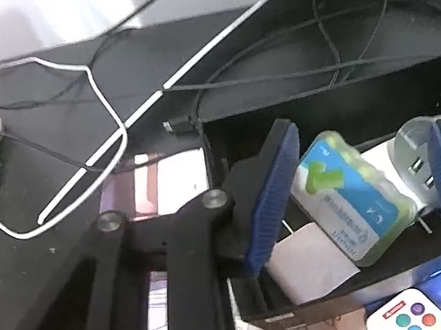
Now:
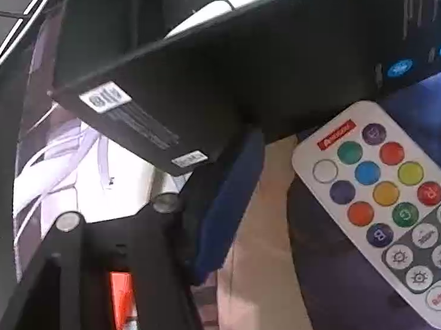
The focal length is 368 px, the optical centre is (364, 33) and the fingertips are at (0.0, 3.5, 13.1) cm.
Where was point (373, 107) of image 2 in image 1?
[417, 293]
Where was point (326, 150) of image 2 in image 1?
[388, 319]
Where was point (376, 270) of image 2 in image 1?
out of view
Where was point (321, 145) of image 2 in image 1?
[385, 316]
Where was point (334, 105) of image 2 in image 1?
[392, 293]
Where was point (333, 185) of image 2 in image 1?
out of view
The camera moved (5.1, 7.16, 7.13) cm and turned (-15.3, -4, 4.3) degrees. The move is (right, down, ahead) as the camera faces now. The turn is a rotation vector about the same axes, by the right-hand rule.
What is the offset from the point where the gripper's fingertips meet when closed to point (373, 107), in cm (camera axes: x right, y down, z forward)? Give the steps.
Match in image 1: (417, 293)
Lens distortion: too large to triangulate
Estimated depth ~ 13.8 cm
Right of the camera = (x - centre x) * depth / focal length = (373 - 364) * 13.8 / 368 = 0.3 cm
Down from the camera = (y - centre y) * depth / focal length = (107 - 33) * 13.8 / 368 = 2.8 cm
From the fingertips = (right, down, depth) - fingertips = (0.3, 2.8, 13.8) - (0.0, 3.5, 13.1) = (0.3, -0.7, 0.7) cm
Would the fingertips close on that exact spot? maybe
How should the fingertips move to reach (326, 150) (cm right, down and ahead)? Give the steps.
Match in image 1: (388, 319)
Lens distortion: too large to triangulate
Estimated depth ~ 12.8 cm
Right of the camera ~ -1.4 cm
Down from the camera ~ 4.3 cm
From the fingertips = (right, down, depth) - fingertips = (-1.4, 4.3, 12.8) - (0.0, 3.5, 13.1) = (-1.4, 0.8, -0.3) cm
Would the fingertips close on that exact spot? yes
